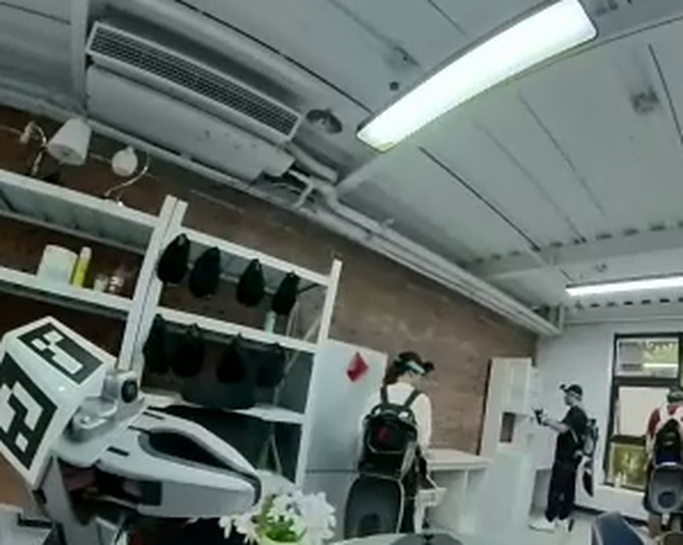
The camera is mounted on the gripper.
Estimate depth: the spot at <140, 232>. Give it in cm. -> 198.3
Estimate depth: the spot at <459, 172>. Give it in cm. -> 260.8
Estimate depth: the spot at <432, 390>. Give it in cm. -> 344.7
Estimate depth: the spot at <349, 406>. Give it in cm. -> 222.0
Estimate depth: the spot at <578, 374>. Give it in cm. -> 403.8
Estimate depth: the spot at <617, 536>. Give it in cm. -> 87.8
